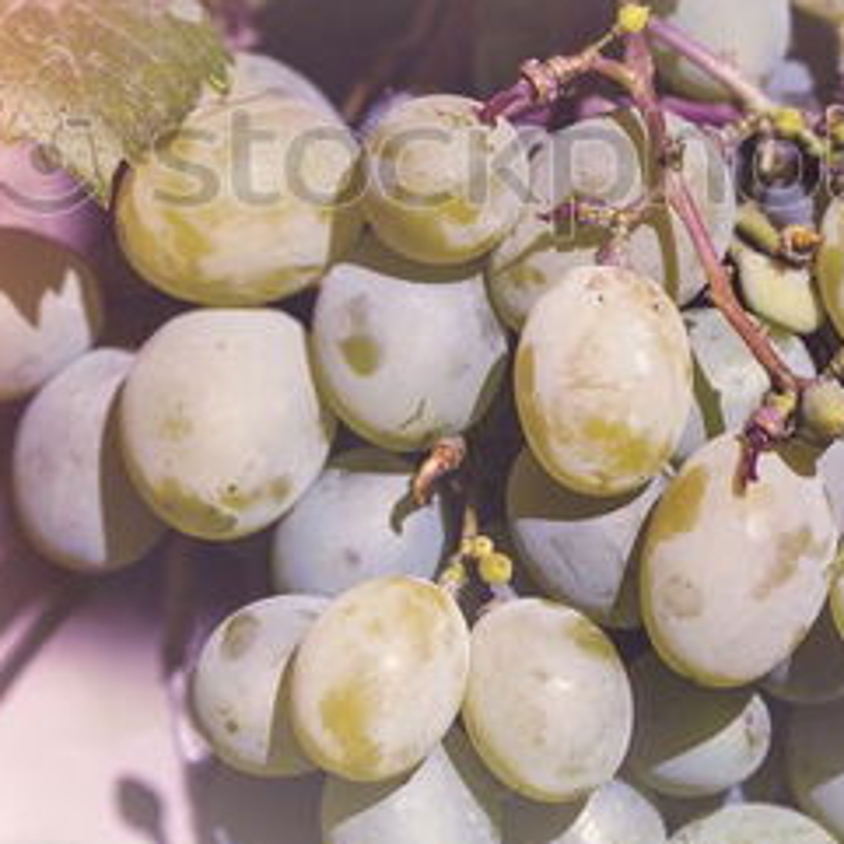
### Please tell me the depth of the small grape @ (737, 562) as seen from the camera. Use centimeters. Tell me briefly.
Around 17.3 centimeters.

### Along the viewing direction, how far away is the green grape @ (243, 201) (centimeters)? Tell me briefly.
The green grape @ (243, 201) sits about 18.5 centimeters away.

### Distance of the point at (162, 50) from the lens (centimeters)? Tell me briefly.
About 18.5 centimeters from the camera.

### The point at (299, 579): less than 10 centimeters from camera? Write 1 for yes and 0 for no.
0

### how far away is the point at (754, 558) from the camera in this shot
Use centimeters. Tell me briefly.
Depth: 17.4 centimeters.

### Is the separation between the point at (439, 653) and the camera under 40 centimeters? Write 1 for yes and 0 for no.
1

